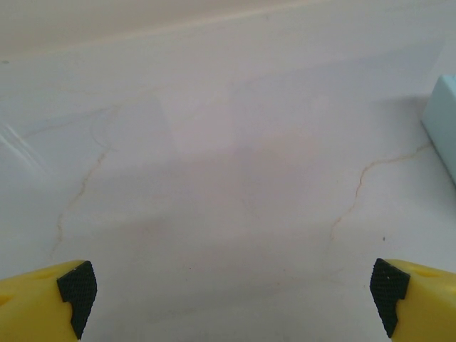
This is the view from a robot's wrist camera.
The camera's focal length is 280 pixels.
the box located at (444, 117) horizontal side vs hand = right
forward gap from the gripper tips along the gripper's pointing direction to the box located at (444, 117) (centimeters) = 12.3
